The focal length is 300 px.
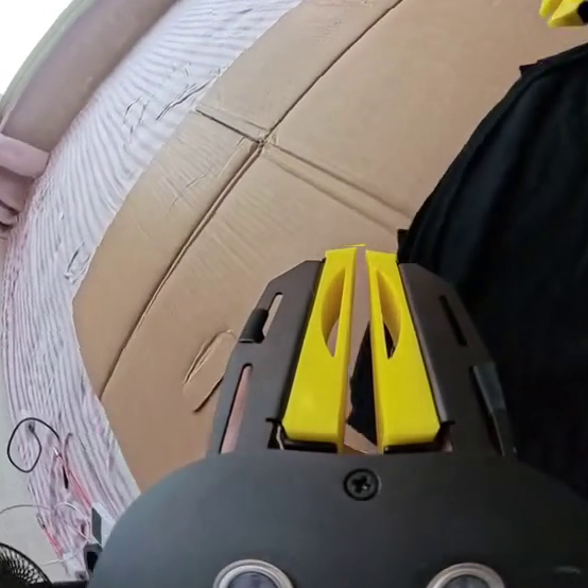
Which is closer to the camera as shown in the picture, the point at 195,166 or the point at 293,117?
the point at 293,117

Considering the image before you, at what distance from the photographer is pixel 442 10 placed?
0.934 ft

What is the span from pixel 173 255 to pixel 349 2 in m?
0.571

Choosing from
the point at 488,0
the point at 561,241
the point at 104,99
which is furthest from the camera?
the point at 104,99

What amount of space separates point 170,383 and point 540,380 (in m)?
0.410

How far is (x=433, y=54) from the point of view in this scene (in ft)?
0.913

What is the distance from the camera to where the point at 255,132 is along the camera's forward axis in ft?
1.337

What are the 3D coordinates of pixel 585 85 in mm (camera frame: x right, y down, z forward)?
(302, -215, 160)

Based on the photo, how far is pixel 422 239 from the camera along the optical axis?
9.46 inches

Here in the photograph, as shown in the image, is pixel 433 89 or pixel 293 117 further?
pixel 293 117

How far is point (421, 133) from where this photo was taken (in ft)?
0.881

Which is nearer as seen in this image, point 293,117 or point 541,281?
point 541,281

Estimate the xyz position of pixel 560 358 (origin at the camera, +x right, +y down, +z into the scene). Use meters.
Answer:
(0.193, 0.056, 0.161)

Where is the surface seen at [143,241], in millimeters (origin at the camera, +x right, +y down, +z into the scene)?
(-266, -83, 492)

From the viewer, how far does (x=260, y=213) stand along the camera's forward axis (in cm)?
36.0

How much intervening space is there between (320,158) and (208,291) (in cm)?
21.5

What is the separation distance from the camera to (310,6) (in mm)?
450

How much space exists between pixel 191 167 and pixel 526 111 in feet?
1.613

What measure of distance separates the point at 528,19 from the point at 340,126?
0.333 m

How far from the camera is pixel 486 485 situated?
4.4cm

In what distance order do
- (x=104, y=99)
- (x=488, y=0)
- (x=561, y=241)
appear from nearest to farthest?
(x=561, y=241), (x=488, y=0), (x=104, y=99)

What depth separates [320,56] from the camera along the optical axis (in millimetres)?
384

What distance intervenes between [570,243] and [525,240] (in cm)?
3.9
